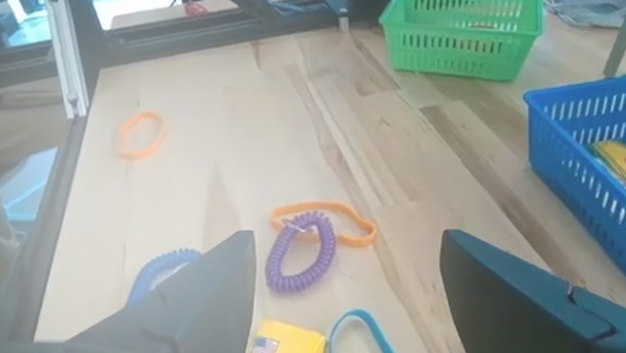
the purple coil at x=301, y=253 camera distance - 31cm
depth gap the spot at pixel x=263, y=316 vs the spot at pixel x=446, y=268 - 17cm
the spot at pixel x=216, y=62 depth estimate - 54cm
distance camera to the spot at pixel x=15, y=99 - 91cm
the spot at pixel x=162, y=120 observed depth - 44cm
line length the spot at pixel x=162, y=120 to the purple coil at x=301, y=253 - 22cm
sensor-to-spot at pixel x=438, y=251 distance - 30cm
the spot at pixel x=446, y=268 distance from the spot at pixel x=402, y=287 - 19cm
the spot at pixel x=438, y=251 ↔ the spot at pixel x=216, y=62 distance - 36cm
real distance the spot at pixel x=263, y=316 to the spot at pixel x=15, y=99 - 89cm
